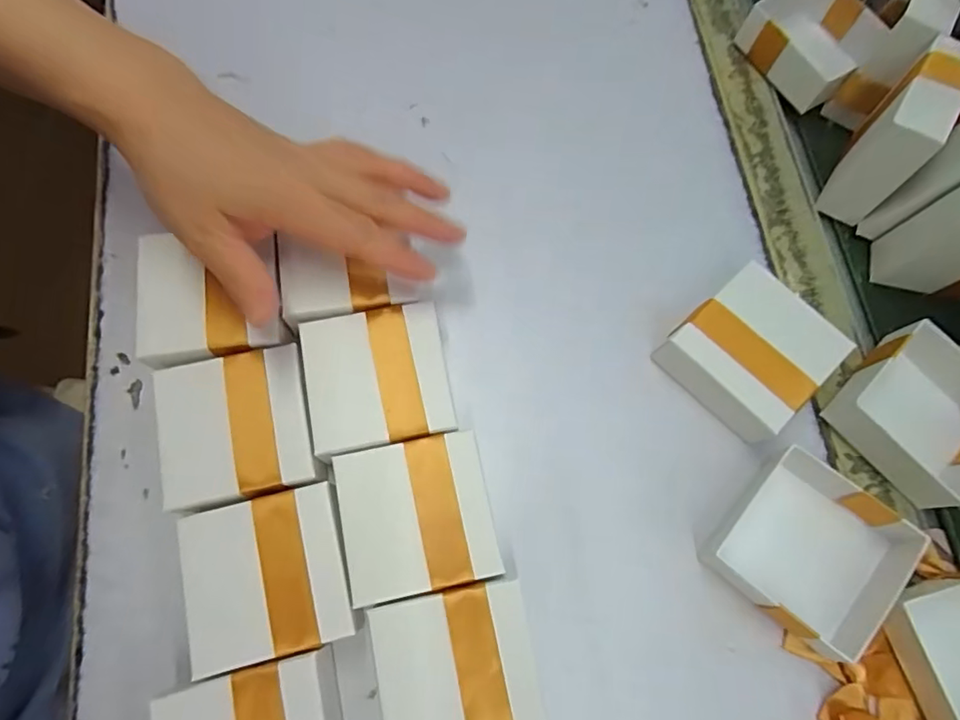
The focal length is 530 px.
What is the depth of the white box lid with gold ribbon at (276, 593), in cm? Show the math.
Endpoints: (184, 599), (343, 561)
Real span ≈ 7.7 cm
Span in the image = sqrt((343 - 184)^2 + (599 - 561)^2) = 163 px
Depth = focal length * real span / span in the image = 530 * 7.7 / 163 = 25.0 cm
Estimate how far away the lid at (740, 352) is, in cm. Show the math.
Endpoints: (696, 307), (806, 404)
Real span ≈ 7.8 cm
Span in the image = sqrt((806 - 696)^2 + (404 - 307)^2) = 147 px
Depth = focal length * real span / span in the image = 530 * 7.8 / 147 = 28.1 cm
